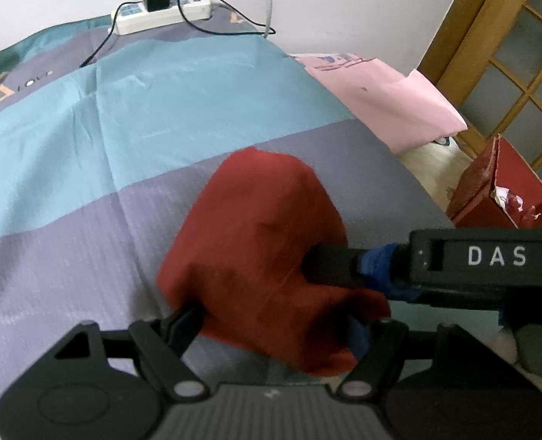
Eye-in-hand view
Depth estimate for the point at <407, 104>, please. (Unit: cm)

47.8 cm

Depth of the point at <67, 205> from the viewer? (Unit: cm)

16.9 cm

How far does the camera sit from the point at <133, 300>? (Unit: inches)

5.8 in

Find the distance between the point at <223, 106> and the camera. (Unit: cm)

25.4 cm

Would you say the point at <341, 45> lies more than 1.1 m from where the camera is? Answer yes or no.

No

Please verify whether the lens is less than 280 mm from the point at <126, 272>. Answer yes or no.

Yes

